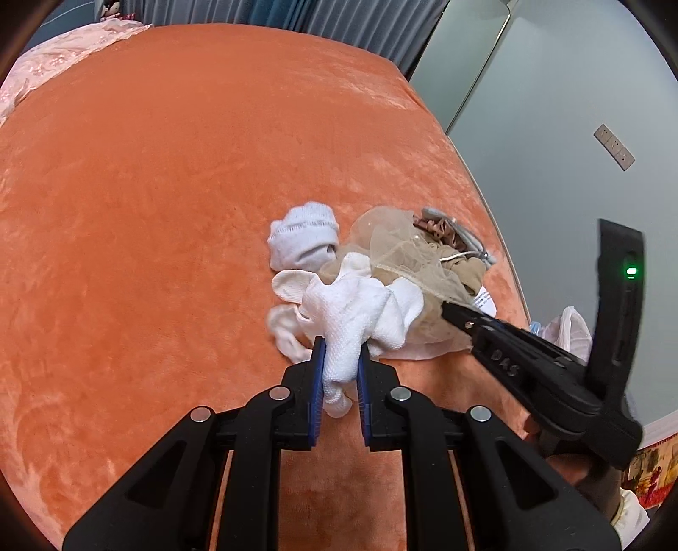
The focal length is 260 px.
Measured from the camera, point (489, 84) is 127.3 cm away.
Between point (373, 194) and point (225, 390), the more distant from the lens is point (373, 194).
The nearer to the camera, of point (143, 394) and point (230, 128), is point (143, 394).
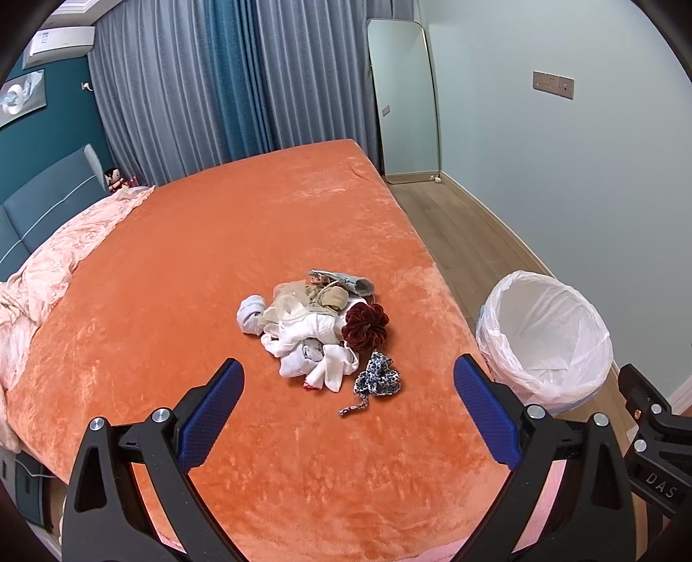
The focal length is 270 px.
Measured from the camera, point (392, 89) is 166.8 cm away.
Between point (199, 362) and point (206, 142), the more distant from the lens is point (206, 142).
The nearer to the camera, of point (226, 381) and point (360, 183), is point (226, 381).
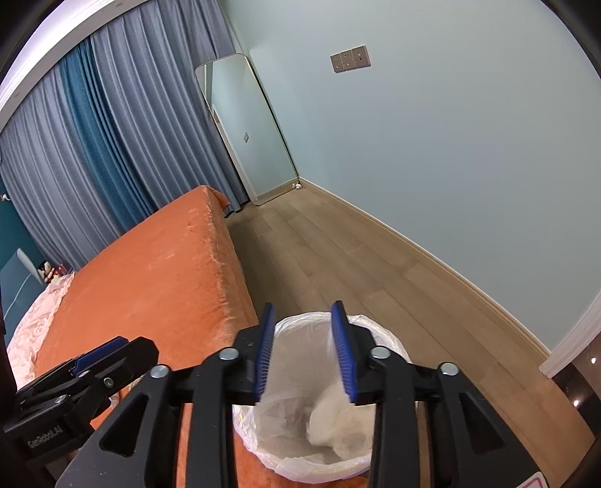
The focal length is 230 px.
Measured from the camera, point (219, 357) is 7.6 cm away.
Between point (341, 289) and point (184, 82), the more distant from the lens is point (184, 82).
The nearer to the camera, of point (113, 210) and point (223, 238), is point (223, 238).
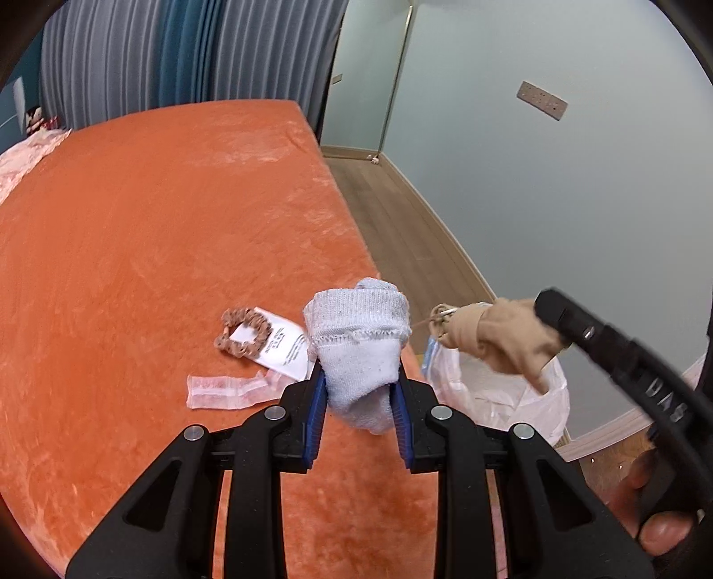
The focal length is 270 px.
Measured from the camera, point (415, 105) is 149.1 cm away.
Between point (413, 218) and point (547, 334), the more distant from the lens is point (413, 218).
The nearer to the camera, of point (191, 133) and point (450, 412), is point (450, 412).
